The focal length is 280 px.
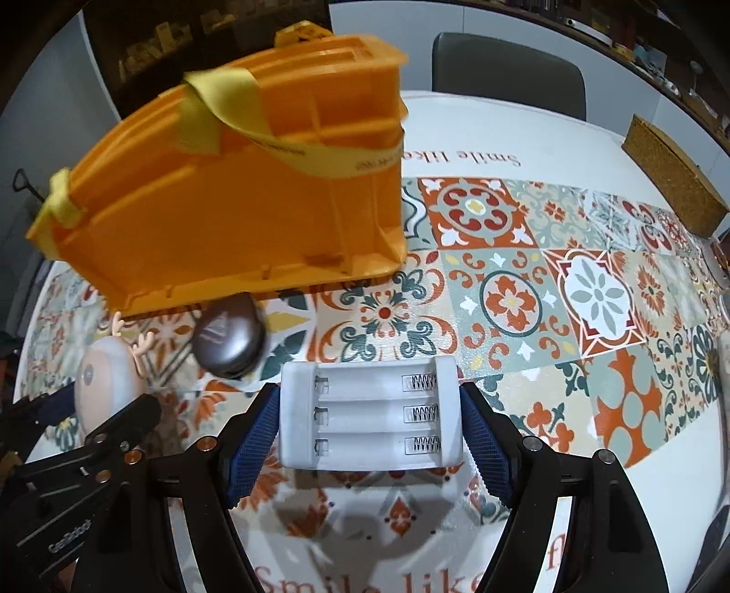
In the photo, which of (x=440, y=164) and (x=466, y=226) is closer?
(x=466, y=226)

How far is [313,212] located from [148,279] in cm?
15.8

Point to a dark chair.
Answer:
(507, 75)

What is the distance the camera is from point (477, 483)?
0.433 ft

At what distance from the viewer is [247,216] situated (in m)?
0.143

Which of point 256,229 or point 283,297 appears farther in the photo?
point 283,297

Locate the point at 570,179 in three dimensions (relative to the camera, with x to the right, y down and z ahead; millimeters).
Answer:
(253, -170, 257)

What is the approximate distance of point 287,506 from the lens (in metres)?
0.133

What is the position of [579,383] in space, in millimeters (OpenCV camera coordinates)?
(145, 48, 151)

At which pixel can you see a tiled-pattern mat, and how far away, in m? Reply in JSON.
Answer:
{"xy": [548, 297], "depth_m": 0.184}

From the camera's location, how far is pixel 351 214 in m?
0.149

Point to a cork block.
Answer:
[671, 183]

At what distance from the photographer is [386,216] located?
179 millimetres

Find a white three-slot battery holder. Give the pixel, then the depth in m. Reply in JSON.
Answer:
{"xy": [370, 413], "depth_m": 0.109}

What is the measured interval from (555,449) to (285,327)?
19.8 centimetres

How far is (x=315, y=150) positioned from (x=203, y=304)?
17.0 centimetres

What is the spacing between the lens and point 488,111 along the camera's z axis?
1.159 feet

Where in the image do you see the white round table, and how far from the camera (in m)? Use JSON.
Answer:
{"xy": [525, 137], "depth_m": 0.307}

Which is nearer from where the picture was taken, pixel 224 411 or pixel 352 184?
pixel 352 184

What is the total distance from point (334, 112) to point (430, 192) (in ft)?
0.566

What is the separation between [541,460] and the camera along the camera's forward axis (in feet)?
0.199

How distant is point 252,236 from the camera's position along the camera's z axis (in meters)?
0.160
